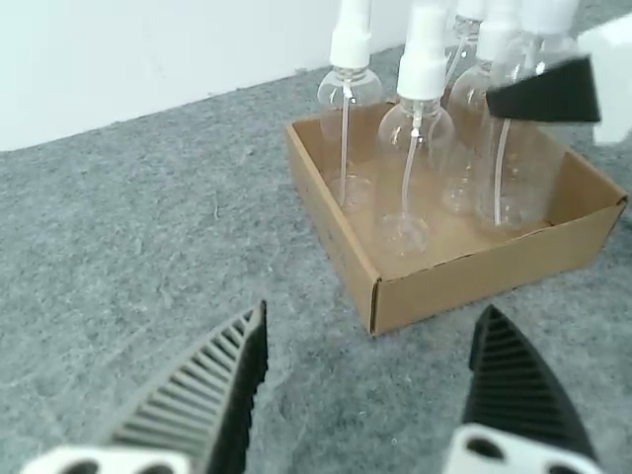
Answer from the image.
the spot at (267, 383) depth estimate ... 8.8 in.
the spot at (591, 73)/the spot at (195, 292) closer to camera ... The spot at (591, 73).
depth reading for the spot at (42, 156) ... 14.6 in.
direct distance the spot at (195, 292)–the spot at (366, 209) ... 4.7 in.
